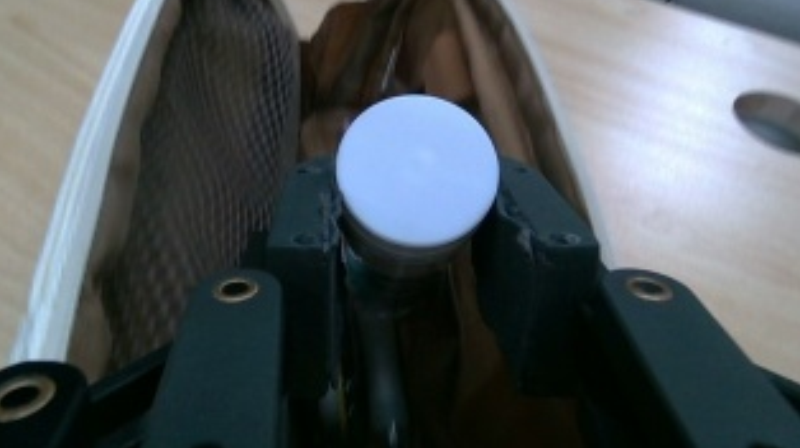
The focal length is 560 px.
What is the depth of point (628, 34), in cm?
33.2
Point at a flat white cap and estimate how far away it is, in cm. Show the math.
Location: (416, 169)
Opposite edges: (343, 201), (497, 163)
Size in pixels = √((497 − 343)² + (201 − 163)²) = 159 px
Actual size ≈ 2.5 cm
Depth = focal length × actual size ÷ size in pixels = 560 × 2.5 ÷ 159 = 8.8 cm
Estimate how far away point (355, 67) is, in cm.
23.8
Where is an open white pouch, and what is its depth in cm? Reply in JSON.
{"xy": [123, 154], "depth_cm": 9.8}
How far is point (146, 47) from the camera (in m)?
0.116
